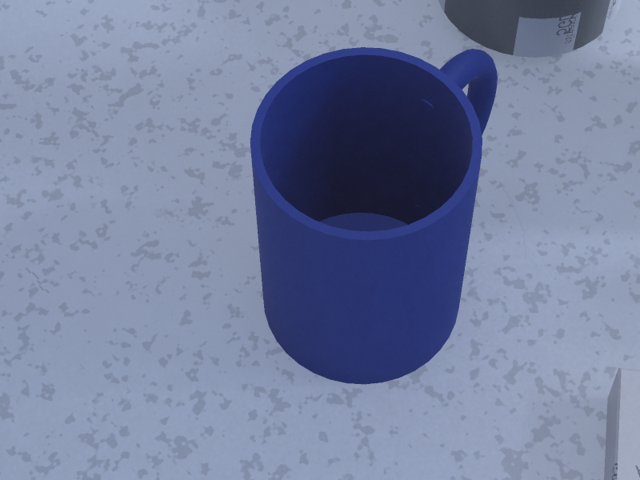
Depth comparison between the mug at 368,175 and the point at 461,200: which is farther? Return JSON.
Answer:
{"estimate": "mug at 368,175"}
Could you estimate how far the point at 498,184 is from the camera? [centimetres] A rough figure will do. Return JSON.
Answer:
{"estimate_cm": 59}
Say the depth of the point at 514,1. [centimetres] A rough figure will do. Return JSON.
Answer:
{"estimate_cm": 58}
If you measured straight from the point at 514,1 to the mug at 368,175 with a ruler, what would you get? [centimetres] A rough figure will do. Return JSON.
Answer:
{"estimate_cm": 9}
How far are the point at 558,463 and the point at 498,184 from each other? [centimetres] A rough figure will do. Return JSON.
Answer:
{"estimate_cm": 11}
what is distance of the point at 323,216 to the camera
[centimetres] A rough figure will do. Return JSON.
Answer:
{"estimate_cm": 57}
